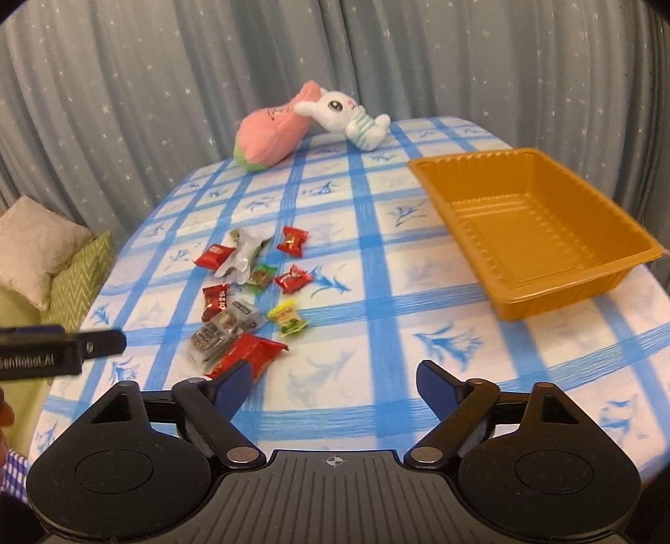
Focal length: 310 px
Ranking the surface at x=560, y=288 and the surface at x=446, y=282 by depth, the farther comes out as the surface at x=446, y=282.
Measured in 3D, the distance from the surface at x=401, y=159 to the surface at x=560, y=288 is 0.431 m.
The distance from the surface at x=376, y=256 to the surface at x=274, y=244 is 0.145 m.
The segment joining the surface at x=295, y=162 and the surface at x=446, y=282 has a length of 0.478 m.
